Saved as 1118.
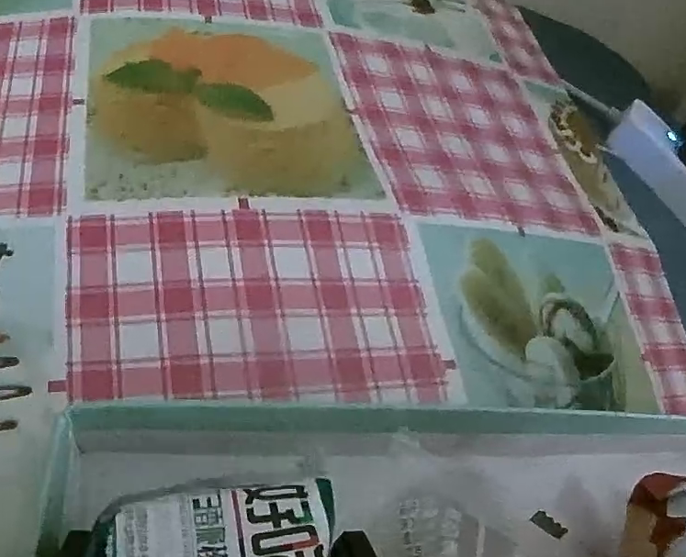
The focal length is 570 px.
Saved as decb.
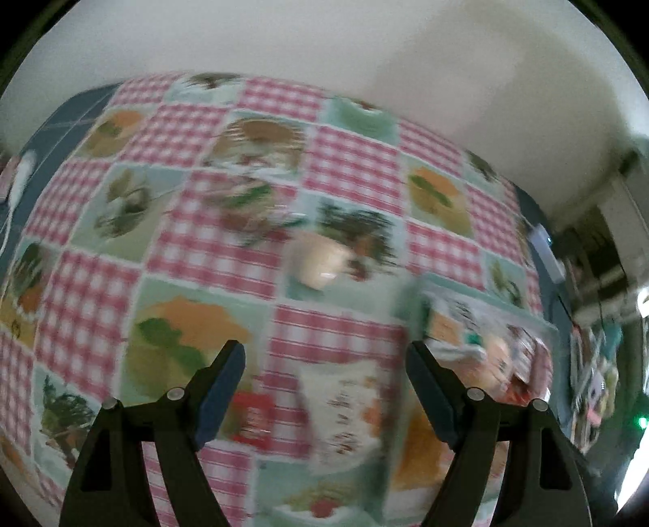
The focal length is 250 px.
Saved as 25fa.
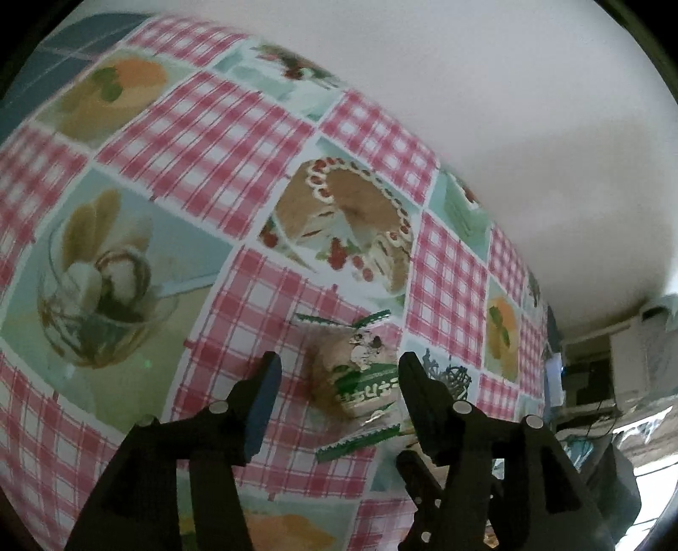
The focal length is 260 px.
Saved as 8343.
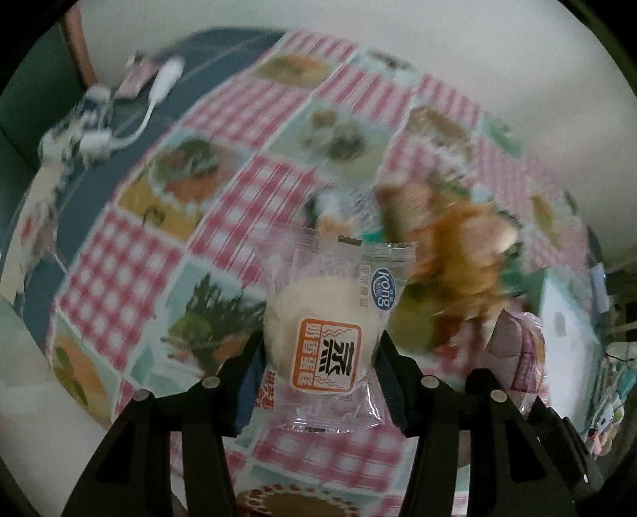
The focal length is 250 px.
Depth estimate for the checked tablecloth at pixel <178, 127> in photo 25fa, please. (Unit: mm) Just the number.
127
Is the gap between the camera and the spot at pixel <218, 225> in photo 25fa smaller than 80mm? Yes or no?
No
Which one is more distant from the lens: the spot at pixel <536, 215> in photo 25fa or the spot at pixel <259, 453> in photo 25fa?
spot at pixel <536, 215> in photo 25fa
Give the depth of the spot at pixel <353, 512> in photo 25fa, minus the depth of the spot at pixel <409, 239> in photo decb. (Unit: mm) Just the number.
-140
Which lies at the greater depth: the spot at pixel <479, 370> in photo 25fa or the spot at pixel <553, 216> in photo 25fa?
spot at pixel <553, 216> in photo 25fa
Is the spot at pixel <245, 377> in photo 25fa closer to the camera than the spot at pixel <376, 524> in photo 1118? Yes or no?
Yes
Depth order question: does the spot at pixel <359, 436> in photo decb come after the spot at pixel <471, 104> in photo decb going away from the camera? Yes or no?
No
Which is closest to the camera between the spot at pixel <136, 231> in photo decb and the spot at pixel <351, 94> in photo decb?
spot at pixel <136, 231> in photo decb
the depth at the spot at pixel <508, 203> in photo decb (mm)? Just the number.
369
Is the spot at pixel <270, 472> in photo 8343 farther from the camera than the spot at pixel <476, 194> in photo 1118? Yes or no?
No
